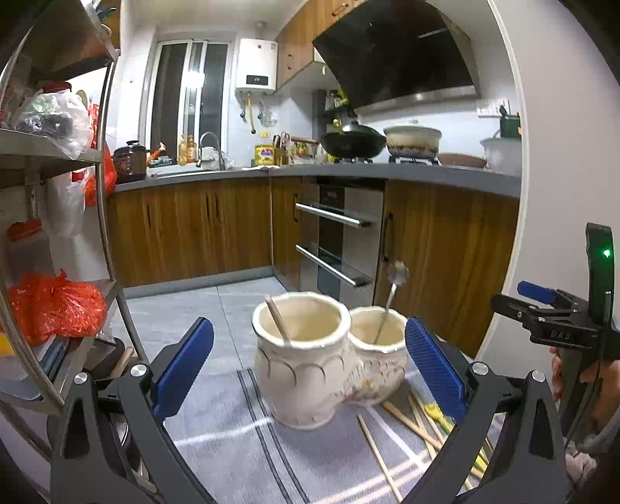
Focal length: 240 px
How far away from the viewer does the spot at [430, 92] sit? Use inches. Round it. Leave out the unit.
33
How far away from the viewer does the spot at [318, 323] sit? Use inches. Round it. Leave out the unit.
9
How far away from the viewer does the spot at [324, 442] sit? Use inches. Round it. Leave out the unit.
8
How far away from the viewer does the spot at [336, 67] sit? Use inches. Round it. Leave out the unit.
45
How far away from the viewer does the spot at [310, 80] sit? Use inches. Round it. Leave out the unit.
58
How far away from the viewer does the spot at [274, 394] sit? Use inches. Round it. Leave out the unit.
7
